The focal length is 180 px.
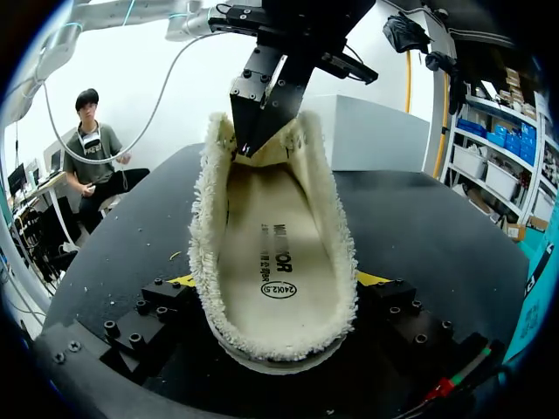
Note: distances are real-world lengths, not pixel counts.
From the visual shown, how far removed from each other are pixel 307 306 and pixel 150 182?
13.37 inches

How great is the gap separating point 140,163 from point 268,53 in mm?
1809

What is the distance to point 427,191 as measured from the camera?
271 mm

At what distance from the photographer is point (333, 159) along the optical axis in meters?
0.317

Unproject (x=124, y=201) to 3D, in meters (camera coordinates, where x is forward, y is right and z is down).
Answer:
(0.215, -0.248, -0.010)

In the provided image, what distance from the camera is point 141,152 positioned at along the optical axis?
4.166 feet

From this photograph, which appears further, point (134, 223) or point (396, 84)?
point (396, 84)

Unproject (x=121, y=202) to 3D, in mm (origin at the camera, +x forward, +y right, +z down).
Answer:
(210, -249, -7)

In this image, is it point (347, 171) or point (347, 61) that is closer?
point (347, 61)

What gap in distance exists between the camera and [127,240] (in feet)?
0.464

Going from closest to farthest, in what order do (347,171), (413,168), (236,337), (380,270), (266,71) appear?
(236,337) → (266,71) → (380,270) → (347,171) → (413,168)

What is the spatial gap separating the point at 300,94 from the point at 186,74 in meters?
1.556

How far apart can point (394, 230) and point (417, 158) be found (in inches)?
12.53

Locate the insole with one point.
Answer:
(275, 236)

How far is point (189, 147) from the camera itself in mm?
538

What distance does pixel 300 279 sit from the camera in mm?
89

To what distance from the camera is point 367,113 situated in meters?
0.278

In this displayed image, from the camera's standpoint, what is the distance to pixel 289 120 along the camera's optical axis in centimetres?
10.8
